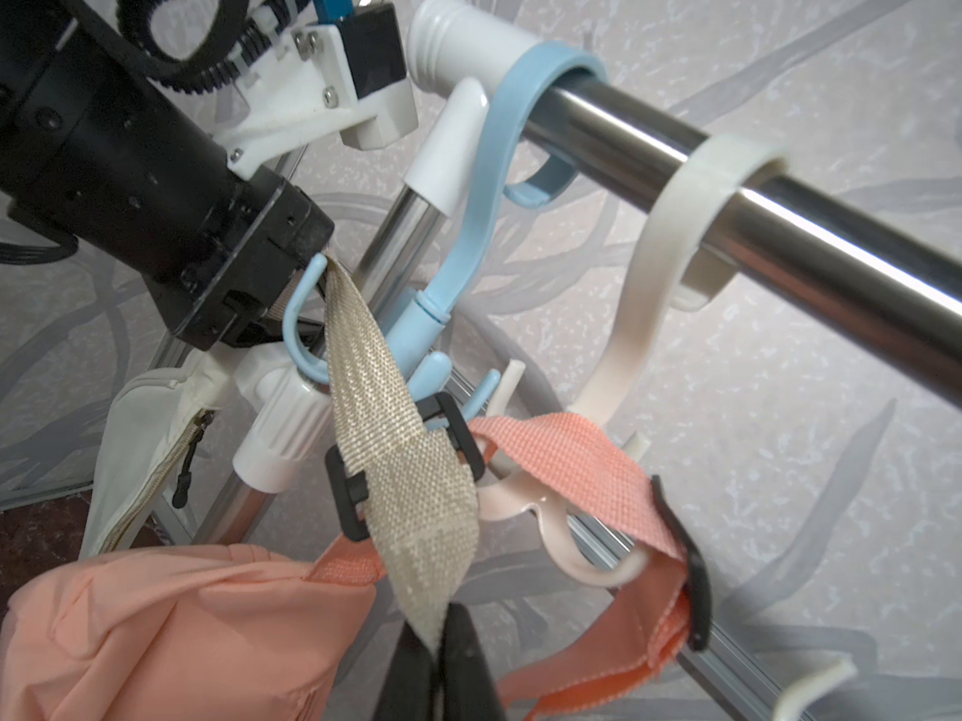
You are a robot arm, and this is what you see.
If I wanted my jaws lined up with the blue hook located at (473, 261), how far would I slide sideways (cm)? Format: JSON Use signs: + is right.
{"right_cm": 1.1}
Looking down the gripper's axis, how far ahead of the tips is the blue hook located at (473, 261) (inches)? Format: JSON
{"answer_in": 3.0}
